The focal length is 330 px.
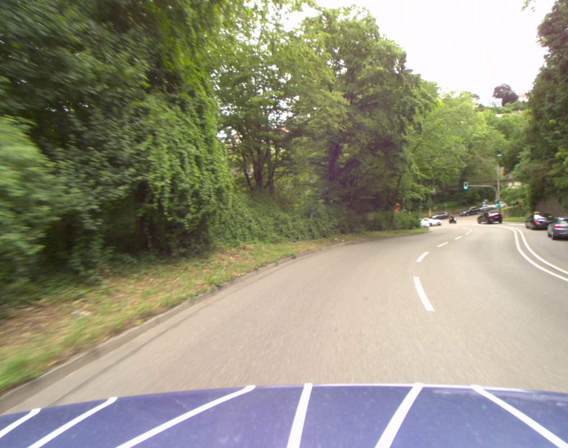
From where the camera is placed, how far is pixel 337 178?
2284 cm

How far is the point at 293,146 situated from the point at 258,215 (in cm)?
467

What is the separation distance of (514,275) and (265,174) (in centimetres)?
1239

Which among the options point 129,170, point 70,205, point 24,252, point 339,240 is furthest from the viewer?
point 339,240

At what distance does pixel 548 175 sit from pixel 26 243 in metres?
47.3

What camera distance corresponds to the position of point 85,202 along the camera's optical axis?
550cm

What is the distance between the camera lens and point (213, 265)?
8.84 meters

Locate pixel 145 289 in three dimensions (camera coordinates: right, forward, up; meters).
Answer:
(-2.62, 6.50, -1.26)

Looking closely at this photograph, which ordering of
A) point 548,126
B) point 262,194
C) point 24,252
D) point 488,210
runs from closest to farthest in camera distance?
point 24,252
point 262,194
point 548,126
point 488,210

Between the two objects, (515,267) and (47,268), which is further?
(515,267)

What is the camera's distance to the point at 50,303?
5065 mm

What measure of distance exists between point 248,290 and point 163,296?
1.91 metres

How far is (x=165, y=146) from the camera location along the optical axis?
6.88 meters

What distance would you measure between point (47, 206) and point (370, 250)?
12.6m

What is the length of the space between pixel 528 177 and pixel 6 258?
4655 centimetres

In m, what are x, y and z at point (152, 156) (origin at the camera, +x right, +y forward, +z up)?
(-2.37, 6.13, 1.22)

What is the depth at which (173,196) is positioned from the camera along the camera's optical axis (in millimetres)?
8132

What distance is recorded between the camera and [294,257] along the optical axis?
1159 cm

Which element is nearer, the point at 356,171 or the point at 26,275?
the point at 26,275

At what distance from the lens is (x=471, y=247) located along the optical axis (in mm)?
15934

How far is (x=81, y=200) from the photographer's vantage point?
5429 millimetres

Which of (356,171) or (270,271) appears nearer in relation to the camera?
(270,271)

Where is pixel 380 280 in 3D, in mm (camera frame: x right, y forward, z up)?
(2494, 8187, -1436)
